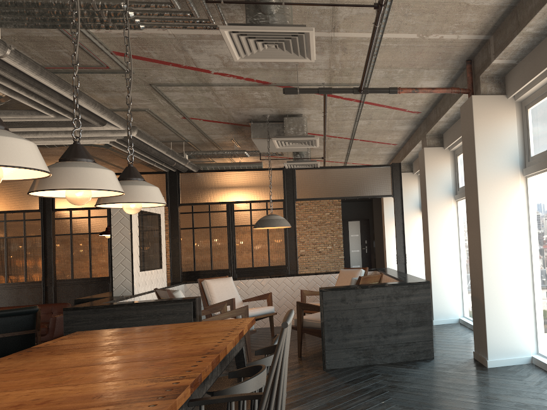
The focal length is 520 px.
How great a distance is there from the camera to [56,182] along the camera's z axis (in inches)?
98.5

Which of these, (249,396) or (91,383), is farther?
(91,383)

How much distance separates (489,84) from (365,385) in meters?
3.13

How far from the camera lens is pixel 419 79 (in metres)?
5.81

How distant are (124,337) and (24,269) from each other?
8.44m

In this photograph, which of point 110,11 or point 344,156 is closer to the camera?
point 110,11

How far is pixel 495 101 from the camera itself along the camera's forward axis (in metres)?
4.86

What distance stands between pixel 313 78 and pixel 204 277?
597 centimetres

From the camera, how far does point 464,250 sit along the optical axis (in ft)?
23.9

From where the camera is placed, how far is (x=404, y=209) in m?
10.4

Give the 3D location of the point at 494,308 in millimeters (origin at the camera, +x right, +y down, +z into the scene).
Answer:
(2085, 1006, 4703)

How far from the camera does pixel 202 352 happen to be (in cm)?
267

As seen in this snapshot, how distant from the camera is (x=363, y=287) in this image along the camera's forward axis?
5.43 meters

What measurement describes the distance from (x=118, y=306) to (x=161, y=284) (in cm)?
228

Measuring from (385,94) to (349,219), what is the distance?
10737 mm

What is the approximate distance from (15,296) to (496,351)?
30.3 feet

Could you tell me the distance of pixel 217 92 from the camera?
6474 mm

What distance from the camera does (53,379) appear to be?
2426 mm

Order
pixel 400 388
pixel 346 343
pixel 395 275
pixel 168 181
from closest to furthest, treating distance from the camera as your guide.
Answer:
pixel 400 388 < pixel 346 343 < pixel 395 275 < pixel 168 181

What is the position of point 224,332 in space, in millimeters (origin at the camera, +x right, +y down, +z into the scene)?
(-265, 752, 3269)

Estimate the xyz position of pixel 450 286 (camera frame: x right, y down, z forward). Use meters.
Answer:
(2.59, 1.22, 7.45)

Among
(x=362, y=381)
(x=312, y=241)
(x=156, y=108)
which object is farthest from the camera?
(x=312, y=241)

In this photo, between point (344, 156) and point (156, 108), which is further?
point (344, 156)
